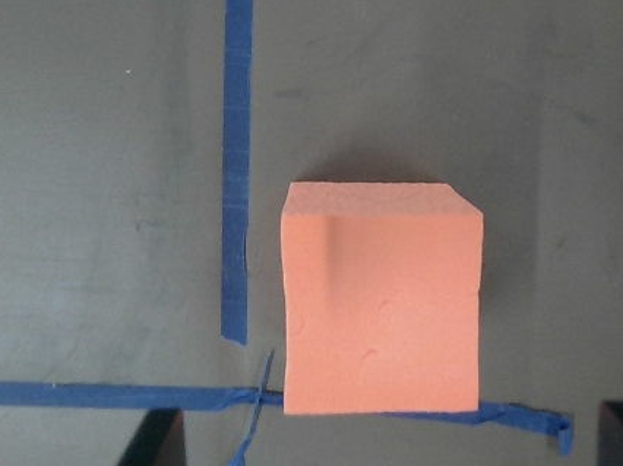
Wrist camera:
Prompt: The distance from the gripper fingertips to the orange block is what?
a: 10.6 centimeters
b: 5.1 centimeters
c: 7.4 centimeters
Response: b

